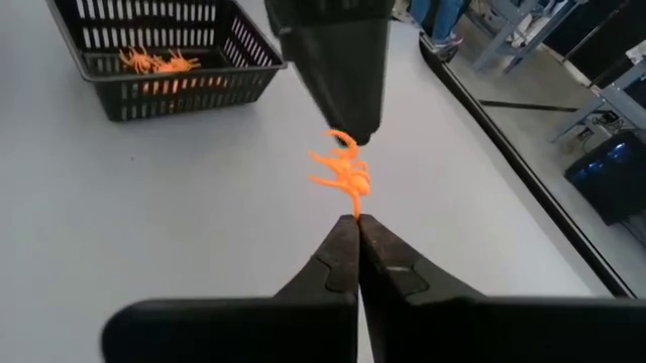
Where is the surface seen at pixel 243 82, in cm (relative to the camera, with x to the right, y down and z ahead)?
(-6.7, -8.6, 28.6)

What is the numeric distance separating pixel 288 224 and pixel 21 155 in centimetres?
18.4

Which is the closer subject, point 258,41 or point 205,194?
point 205,194

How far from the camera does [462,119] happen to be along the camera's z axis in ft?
1.569

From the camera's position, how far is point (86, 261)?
0.191 m

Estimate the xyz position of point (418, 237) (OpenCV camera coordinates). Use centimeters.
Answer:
(9.2, 5.3, 30.6)

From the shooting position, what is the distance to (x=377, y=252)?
0.078 meters

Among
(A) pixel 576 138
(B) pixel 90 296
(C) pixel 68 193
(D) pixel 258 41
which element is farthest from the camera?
(A) pixel 576 138

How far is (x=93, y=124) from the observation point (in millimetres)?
245

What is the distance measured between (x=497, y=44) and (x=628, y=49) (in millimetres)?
1279

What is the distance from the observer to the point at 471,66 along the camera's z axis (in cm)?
270.0

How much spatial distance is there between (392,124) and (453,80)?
0.639ft

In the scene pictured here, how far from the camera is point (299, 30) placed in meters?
0.100

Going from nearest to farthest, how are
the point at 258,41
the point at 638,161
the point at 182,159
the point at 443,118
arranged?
the point at 182,159 < the point at 258,41 < the point at 443,118 < the point at 638,161

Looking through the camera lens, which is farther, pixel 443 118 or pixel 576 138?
pixel 576 138

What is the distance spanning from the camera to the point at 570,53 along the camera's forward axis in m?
3.187

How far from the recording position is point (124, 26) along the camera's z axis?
0.286m

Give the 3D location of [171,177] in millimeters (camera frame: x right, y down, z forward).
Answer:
(-112, -2, 244)

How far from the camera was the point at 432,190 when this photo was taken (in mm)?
354

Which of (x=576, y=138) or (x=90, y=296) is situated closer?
(x=90, y=296)

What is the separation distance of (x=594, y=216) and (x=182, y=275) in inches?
101.62

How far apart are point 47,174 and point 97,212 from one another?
4.1 cm
